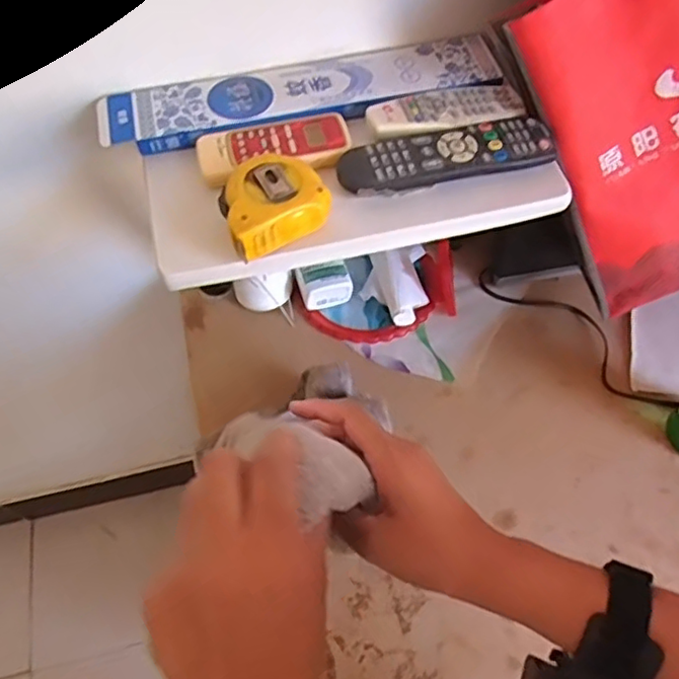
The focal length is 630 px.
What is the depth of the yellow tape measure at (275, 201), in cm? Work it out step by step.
Opposite edges: (227, 224), (321, 178)
True size across the view ≈ 8.4 cm
Size in the image = √((321 - 227)² + (224 - 178)²) = 105 px
Depth = focal length × true size / size in the image = 630 × 8.4 / 105 = 50.4 cm
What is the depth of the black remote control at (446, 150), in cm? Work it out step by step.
Opposite edges: (336, 175), (553, 139)
True size across the view ≈ 18.8 cm
Size in the image = √((553 - 336)² + (175 - 139)²) = 220 px
Depth = focal length × true size / size in the image = 630 × 18.8 / 220 = 53.8 cm
